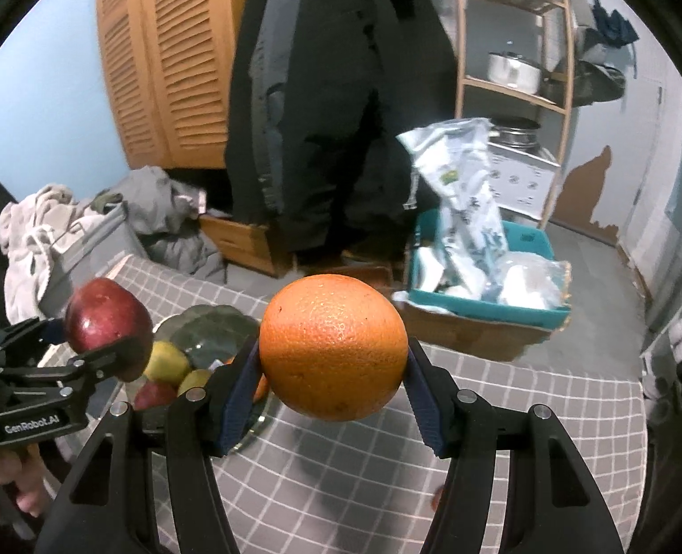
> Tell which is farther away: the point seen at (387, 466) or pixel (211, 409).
the point seen at (387, 466)
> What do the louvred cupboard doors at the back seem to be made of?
Wood
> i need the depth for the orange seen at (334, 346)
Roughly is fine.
88 mm
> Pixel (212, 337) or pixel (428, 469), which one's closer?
pixel (428, 469)
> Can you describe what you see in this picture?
A black gripper holds an orange above a table with a grey checked cloth and a dish of fruit, while another gripper holds a red fruit on the left, in a cluttered room with hanging dark clothes and a shelf.
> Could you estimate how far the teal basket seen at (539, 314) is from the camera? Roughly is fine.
428 mm
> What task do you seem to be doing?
Picking up and moving fruit
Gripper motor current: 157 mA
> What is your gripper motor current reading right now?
157 mA
